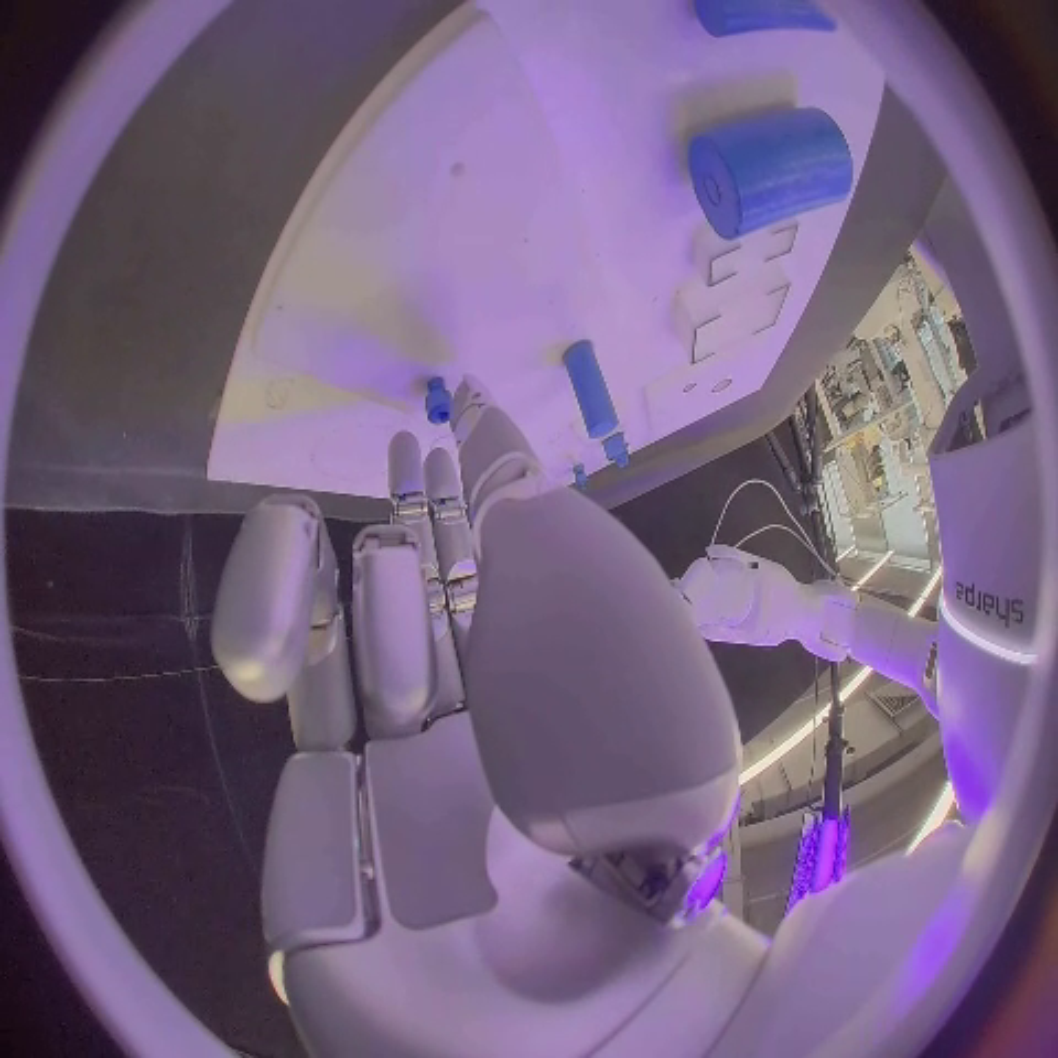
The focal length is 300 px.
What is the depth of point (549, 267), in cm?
10.9
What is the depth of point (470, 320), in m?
0.124
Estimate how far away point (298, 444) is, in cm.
15.3
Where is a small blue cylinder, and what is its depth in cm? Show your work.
Pixel: (583, 364)
Opposite edges: (575, 345), (605, 433)
Size in pixels = √((605 − 575)² + (433 − 345)²) = 93 px
Physical size ≈ 4.3 cm
Depth = focal length × physical size / size in pixels = 300 × 4.3 / 93 = 13.9 cm
